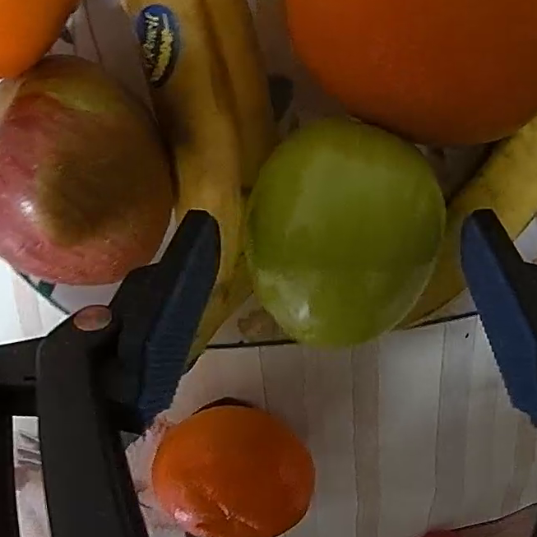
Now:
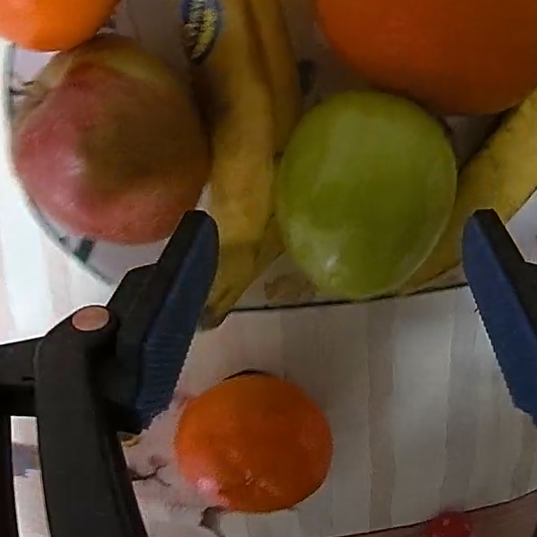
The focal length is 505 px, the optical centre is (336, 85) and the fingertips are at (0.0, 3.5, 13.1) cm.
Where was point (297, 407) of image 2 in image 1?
[277, 437]
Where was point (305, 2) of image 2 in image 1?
[278, 13]
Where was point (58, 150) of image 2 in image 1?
[4, 192]
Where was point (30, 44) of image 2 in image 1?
out of view
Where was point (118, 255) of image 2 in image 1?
[80, 294]
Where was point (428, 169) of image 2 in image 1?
[413, 202]
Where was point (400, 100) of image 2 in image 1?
[382, 133]
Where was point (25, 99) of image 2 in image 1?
out of view
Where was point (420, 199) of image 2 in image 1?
[405, 235]
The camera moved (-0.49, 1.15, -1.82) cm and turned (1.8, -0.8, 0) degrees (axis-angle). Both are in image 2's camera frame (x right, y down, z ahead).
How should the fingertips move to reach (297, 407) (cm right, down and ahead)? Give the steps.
Match in image 1: (277, 437)
Lens distortion: too large to triangulate
Estimated depth ≈ 16.7 cm
Right of the camera ≈ -1.5 cm
Down from the camera ≈ 12.5 cm
Offset = (right, down, depth) − fingertips = (-1.5, 12.5, 16.7) − (0.0, 3.5, 13.1) = (-1.5, 9.0, 3.6) cm
Would the fingertips close on that exact spot? no
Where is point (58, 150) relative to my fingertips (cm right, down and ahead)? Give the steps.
Match in image 1: (4, 192)
Lens distortion: too large to triangulate
Estimated depth ≈ 11.9 cm
Right of the camera ≈ -7.4 cm
Down from the camera ≈ 1.7 cm
Offset = (right, down, depth) − fingertips = (-7.4, 1.7, 11.9) − (0.0, 3.5, 13.1) = (-7.4, -1.8, -1.2) cm
Would the fingertips close on that exact spot? no
